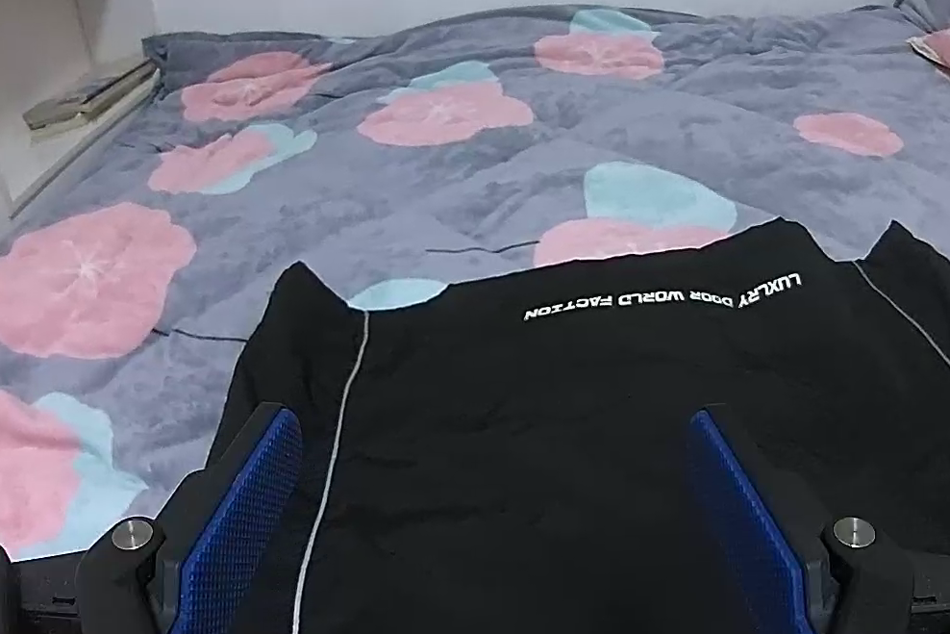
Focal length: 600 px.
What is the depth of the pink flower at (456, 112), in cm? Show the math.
Real size ≈ 22.9 cm
Edges: (361, 124), (526, 104)
Size in the image = √((526 - 361)² + (124 - 104)²) = 166 px
Distance from the camera = focal length × real size / size in the image = 600 × 22.9 / 166 = 82.8 cm
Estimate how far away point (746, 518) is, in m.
0.081
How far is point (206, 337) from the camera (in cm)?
46.7
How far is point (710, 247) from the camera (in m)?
0.368
